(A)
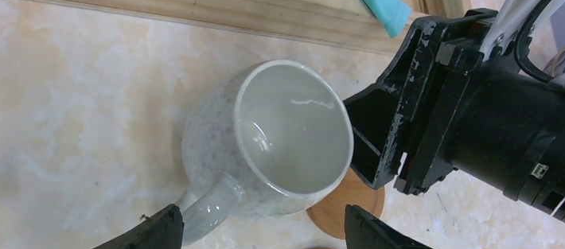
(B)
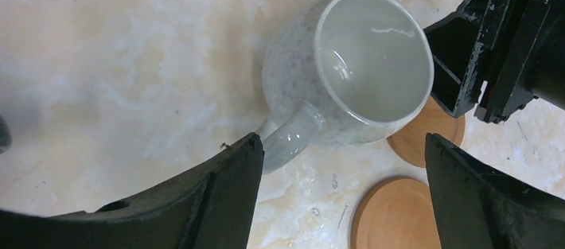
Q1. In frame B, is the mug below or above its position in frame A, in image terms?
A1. above

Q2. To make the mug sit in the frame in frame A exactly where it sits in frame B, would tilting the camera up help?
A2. no

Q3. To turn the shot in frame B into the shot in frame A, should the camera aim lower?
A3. no

